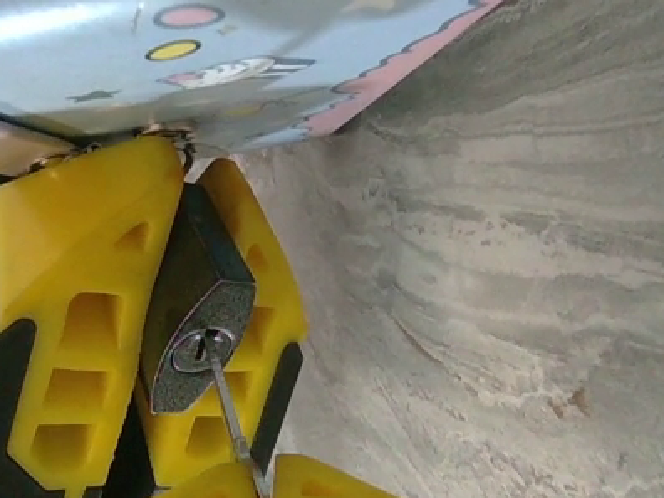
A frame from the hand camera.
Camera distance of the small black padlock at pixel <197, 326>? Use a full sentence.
The small black padlock at pixel <197, 326> appears at a camera distance of 104mm.
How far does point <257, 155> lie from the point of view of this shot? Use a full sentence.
Along the camera's viewing axis, point <257, 155> is 308mm out.
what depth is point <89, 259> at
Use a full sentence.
In camera coordinates, point <89, 259> has a depth of 102mm.
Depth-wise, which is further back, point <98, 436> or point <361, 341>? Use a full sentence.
When point <98, 436> and point <361, 341> are compared by camera distance, the farther is point <361, 341>.
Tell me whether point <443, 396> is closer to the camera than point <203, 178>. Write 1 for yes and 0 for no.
0
